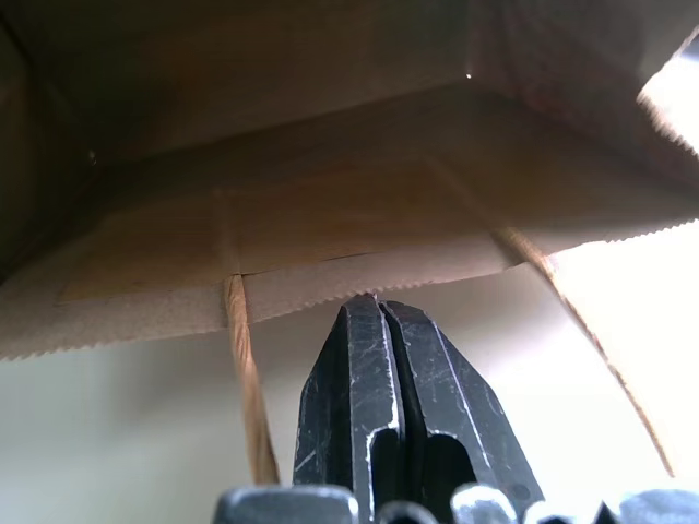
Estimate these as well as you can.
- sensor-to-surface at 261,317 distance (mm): 100
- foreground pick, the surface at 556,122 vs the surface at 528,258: surface at 528,258
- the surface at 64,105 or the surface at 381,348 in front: surface at 381,348
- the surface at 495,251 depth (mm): 108
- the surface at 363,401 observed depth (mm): 62
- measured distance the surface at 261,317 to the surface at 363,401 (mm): 44
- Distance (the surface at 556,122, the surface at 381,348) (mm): 127
